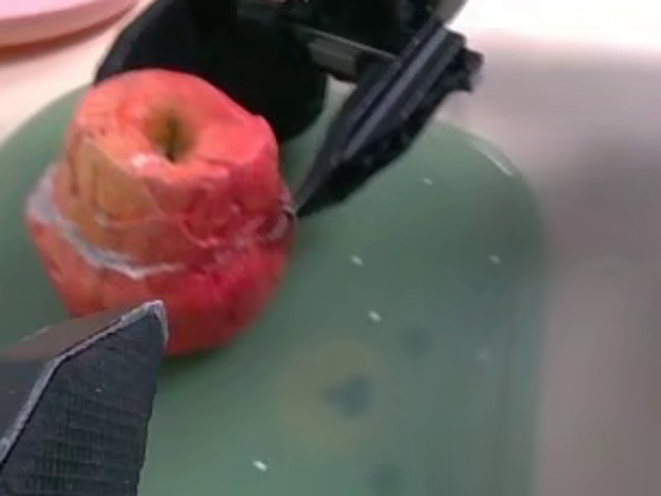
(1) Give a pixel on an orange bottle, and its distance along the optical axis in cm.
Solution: Not in view.
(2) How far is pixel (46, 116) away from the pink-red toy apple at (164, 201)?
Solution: 15.3 cm.
